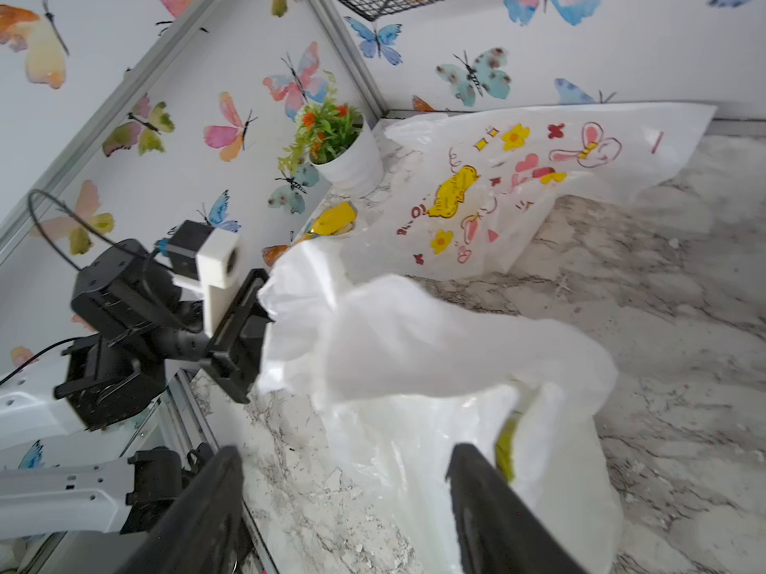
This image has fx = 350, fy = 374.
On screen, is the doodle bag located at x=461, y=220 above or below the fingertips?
above

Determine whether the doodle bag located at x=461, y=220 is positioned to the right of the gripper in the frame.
yep

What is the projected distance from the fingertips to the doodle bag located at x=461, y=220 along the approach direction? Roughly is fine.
39 cm

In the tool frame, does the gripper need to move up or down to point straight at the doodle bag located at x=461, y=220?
down

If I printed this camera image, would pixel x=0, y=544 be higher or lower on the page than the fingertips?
lower

